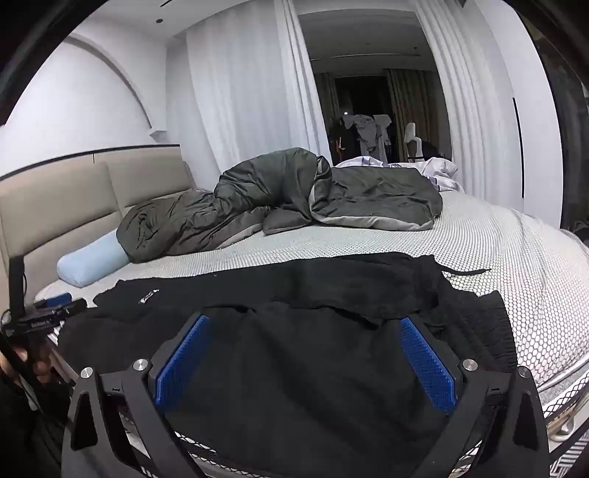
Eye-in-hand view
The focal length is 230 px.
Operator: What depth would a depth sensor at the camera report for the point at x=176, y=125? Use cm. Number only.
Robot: 226
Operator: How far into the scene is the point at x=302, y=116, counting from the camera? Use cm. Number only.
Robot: 205
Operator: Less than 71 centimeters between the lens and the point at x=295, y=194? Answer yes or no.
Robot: no
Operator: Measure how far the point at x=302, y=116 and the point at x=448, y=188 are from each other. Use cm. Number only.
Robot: 164
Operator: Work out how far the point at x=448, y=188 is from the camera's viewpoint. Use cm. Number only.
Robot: 117
